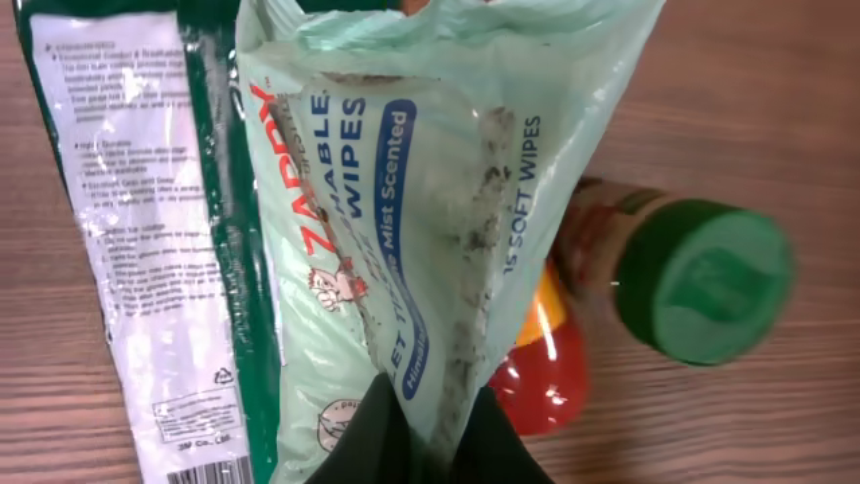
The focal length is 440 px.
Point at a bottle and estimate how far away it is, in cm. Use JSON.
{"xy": [676, 264], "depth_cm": 15.8}
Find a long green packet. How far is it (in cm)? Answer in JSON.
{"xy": [117, 53], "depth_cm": 15.9}
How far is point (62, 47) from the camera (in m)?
0.156
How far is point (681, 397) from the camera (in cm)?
29.6
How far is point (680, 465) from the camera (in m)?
0.313
